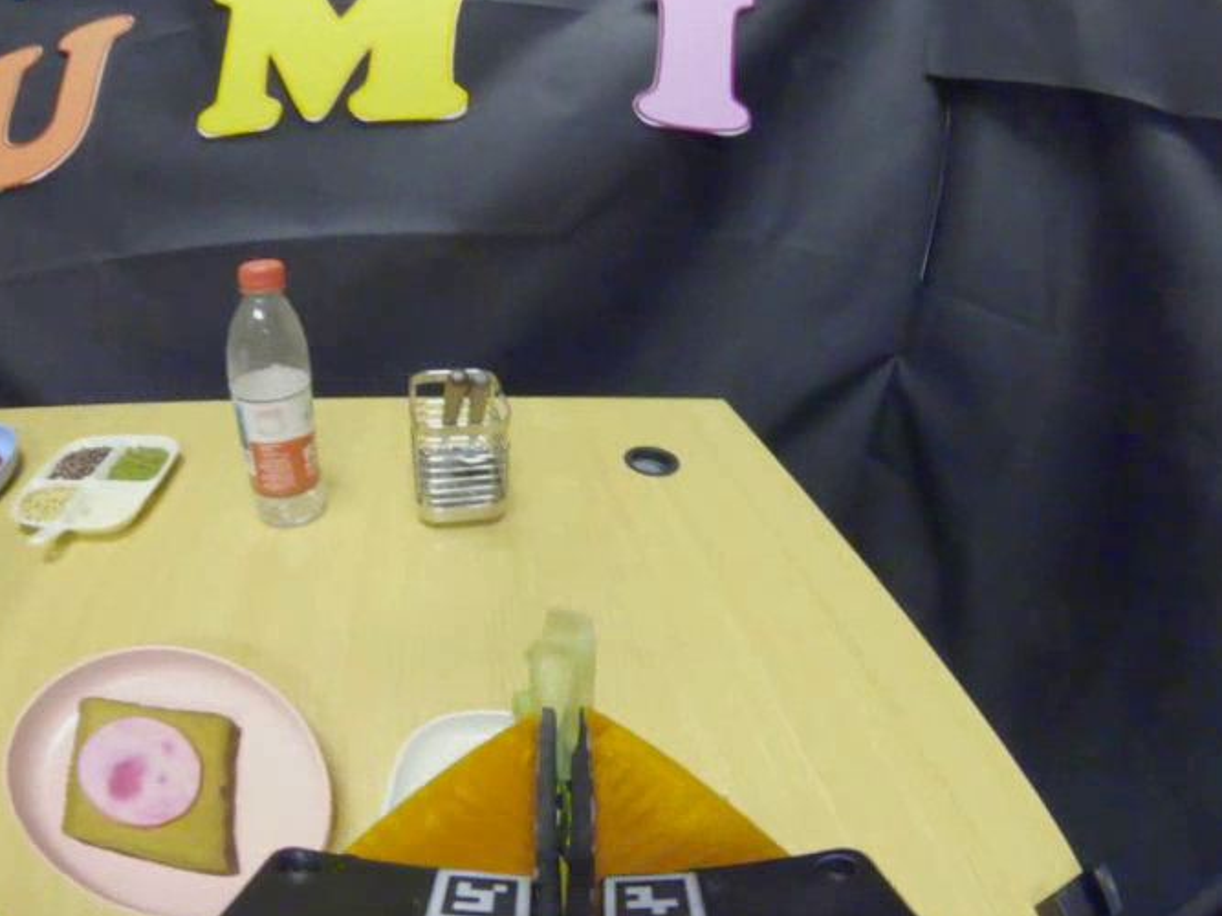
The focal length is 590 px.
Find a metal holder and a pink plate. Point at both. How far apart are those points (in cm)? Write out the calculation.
Metal holder: pixel (458, 446), depth ≈ 44.9 cm
Pink plate: pixel (283, 770), depth ≈ 23.5 cm
Offset across the image ≈ 20.7 cm
Depth offset = 44.9 - 23.5 = 21.4 cm
Straight-line distance = sqrt(offset across the image^2 + depth offset^2) = sqrt(20.7^2 + 21.4^2) = 29.8 cm
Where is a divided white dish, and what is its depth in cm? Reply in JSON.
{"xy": [96, 482], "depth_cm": 40.8}
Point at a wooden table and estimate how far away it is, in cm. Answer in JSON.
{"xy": [755, 632], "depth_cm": 40.0}
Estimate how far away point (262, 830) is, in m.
0.199
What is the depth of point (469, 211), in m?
0.682
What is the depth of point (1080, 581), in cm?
56.0
